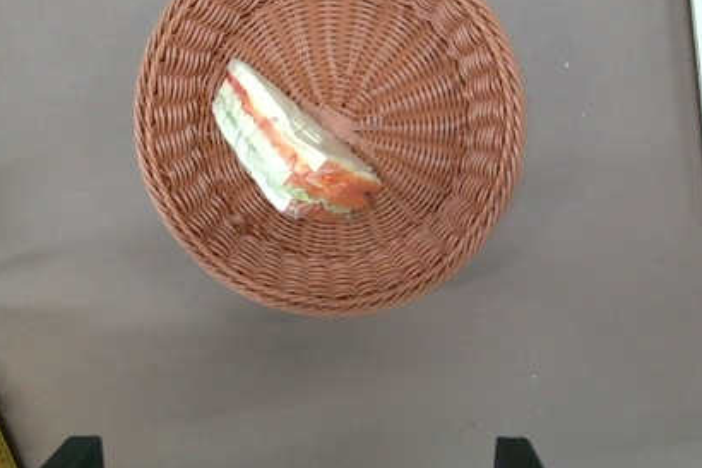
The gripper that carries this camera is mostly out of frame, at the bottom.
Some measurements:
Along the tool's pointing axis, how far past the tip is the round brown wicker basket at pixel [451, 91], in cm? Return JSON.
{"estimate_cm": 38.5}
If we only count the gripper's forward direction, how far is the sandwich from the fingertips, in cm? Return JSON.
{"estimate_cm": 29.5}
sideways + vertical offset from gripper axis to the sandwich
Answer in cm. Return JSON. Count right and up as positive.
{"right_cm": -2.5, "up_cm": 6.6}
For a straight-on approach to the round brown wicker basket, what lateral and vertical repositioning does the gripper need first, in cm? Return JSON. Positive means right and up.
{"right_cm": 9.1, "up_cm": 10.4}
